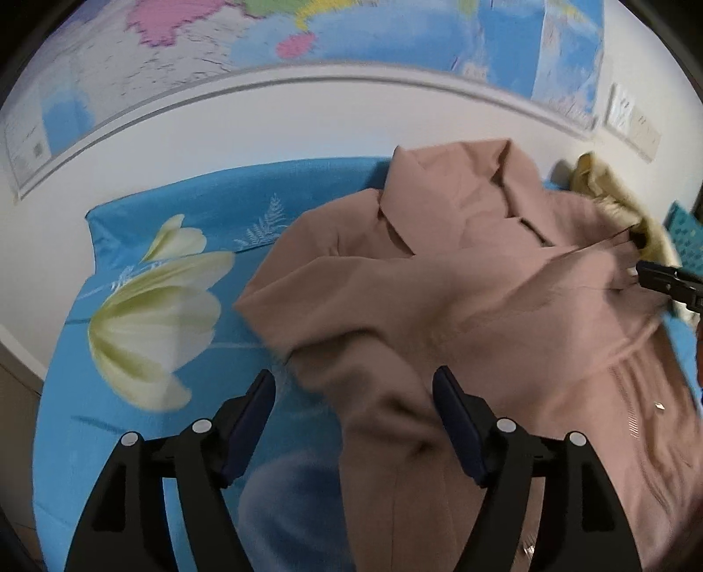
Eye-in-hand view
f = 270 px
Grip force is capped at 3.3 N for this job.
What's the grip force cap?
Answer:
3.3 N
Distance of the big pale flower at column 154, row 317 relative to the point at column 195, row 168, in centimeters? Answer in a sentence.
Answer:
The 3D distance between the point at column 195, row 168 and the big pale flower at column 154, row 317 comes to 17.6 cm.
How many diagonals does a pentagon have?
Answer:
A pentagon has five diagonals.
please estimate depth for the big pale flower at column 154, row 317
Give it in centimeters. Answer in a sentence.
Answer:
The photo places the big pale flower at column 154, row 317 at a depth of 18.4 cm.
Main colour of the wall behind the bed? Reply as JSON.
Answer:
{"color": "white"}
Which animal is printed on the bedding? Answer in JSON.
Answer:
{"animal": null, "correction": "The large print on the bedding is a pale flower, not an animal."}
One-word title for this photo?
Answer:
Laundry
In terms of distance to the camera, which is greater: the point at column 573, row 238 or the point at column 373, row 333? Answer in a sentence.
Answer:
Of the point at column 573, row 238 and the point at column 373, row 333, the one with the larger depth is the point at column 573, row 238.
Which is the more distant of the point at column 224, row 103 and the point at column 375, row 428? Answer in a sentence.
Answer:
In this photo, of the point at column 224, row 103 and the point at column 375, row 428, the more distant one is the point at column 224, row 103.
